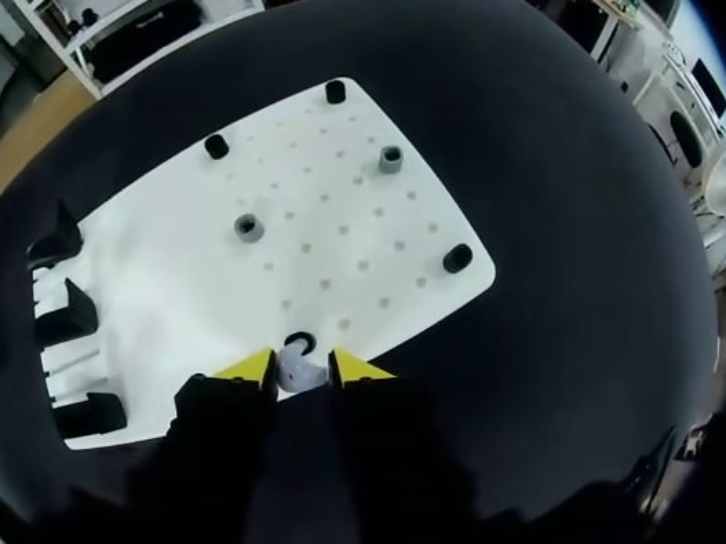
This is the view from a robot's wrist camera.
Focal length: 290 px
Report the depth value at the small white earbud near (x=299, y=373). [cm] Approximately 9.5 centimeters.
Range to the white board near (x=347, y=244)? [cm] Approximately 13.7 centimeters.
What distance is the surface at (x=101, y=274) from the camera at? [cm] Approximately 12.7 centimeters.
